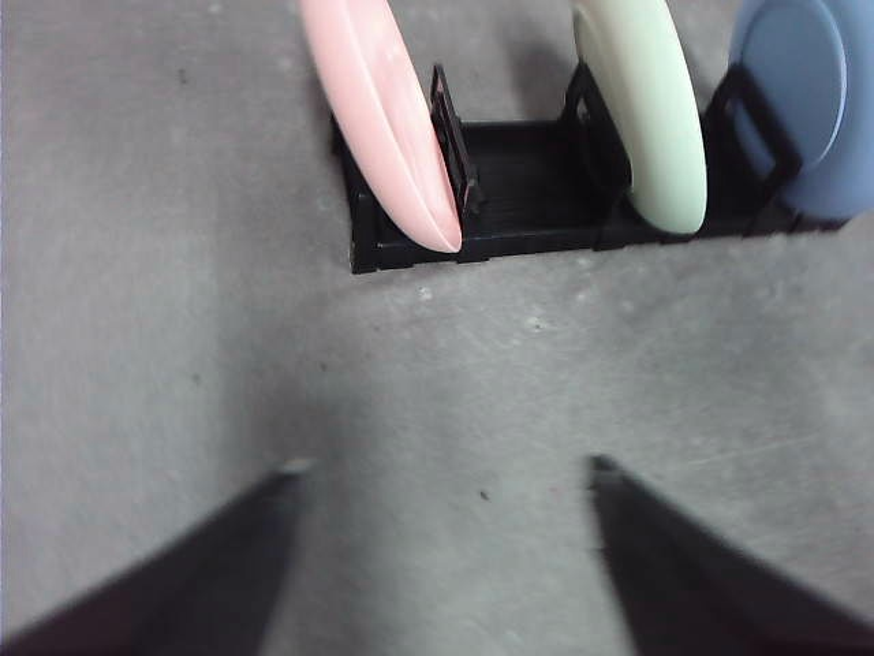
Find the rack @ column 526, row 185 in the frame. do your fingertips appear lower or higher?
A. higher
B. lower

B. lower

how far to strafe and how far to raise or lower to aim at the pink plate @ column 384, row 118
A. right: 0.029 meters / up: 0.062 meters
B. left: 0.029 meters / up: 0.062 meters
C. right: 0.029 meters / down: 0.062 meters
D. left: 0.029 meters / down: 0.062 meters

B. left: 0.029 meters / up: 0.062 meters

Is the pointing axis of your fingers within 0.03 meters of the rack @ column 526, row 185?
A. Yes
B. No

B. No

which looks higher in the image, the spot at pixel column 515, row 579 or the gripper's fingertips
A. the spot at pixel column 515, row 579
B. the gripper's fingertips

B. the gripper's fingertips

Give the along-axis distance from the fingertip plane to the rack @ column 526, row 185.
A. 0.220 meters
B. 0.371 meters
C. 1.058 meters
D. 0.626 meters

B. 0.371 meters

